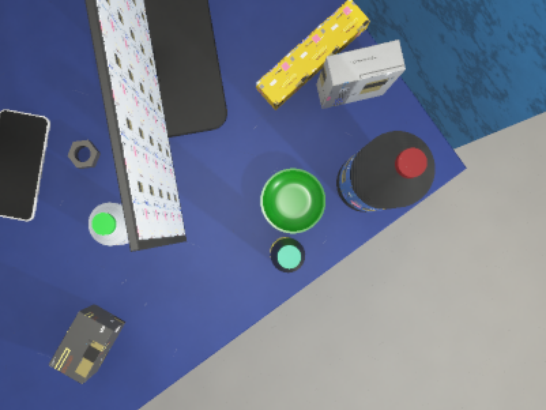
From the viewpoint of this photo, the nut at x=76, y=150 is 96.8 centimetres away.
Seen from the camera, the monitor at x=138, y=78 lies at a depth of 70.2 centimetres.
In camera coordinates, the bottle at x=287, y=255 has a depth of 82.8 centimetres.
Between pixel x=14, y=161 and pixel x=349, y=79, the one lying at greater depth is pixel x=14, y=161.
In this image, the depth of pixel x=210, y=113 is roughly 97.4 centimetres.
